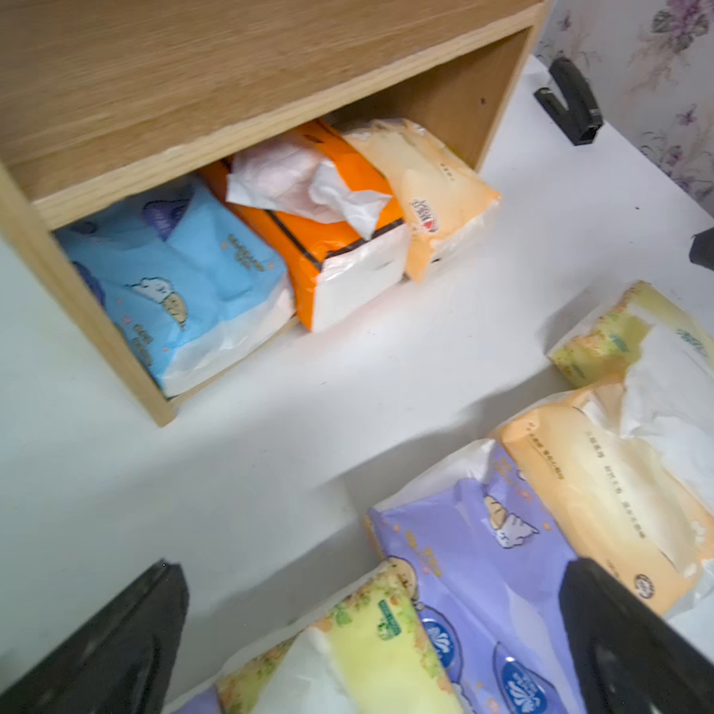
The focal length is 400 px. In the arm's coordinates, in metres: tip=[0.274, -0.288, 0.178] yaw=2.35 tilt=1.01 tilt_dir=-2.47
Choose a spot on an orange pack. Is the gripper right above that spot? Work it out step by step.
Orange pack: at (340, 266)
Going straight down, the gripper lands at: (331, 593)
Error right in the image ≈ -0.008 m, ignoring height (the point only appears right of the landing spot because of the viewpoint)
Error up in the image ≈ 0.163 m
Image right, in the arm's axes = (cos(yaw), sin(yaw)) = (cos(2.35), sin(2.35)) = (-0.703, 0.711)
Image up, in the arm's axes = (-sin(yaw), cos(yaw)) = (-0.711, -0.703)
Move = error right × image right + error up × image up = -0.008 × (-0.703, 0.711) + 0.163 × (-0.711, -0.703) = (-0.110, -0.120) m
Goal = tip + move = (0.274, -0.288) + (-0.110, -0.120) = (0.164, -0.408) m
Distance to move = √((-0.110)² + (-0.120)²) = 0.163 m
Lined up (within 0.02 m)? 0.163 ≥ 0.02, so no
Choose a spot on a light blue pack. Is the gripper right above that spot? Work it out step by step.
Light blue pack: at (188, 281)
Going straight down, the gripper lands at: (331, 593)
Error right in the image ≈ -0.096 m
Error up in the image ≈ 0.151 m
Image right, in the arm's axes = (cos(yaw), sin(yaw)) = (cos(2.35), sin(2.35)) = (-0.703, 0.711)
Image up, in the arm's axes = (-sin(yaw), cos(yaw)) = (-0.711, -0.703)
Move = error right × image right + error up × image up = -0.096 × (-0.703, 0.711) + 0.151 × (-0.711, -0.703) = (-0.040, -0.174) m
Goal = tip + move = (0.274, -0.288) + (-0.040, -0.174) = (0.234, -0.462) m
Distance to move = √((-0.040)² + (-0.174)²) = 0.179 m
Lined up (within 0.02 m)? 0.179 ≥ 0.02, so no
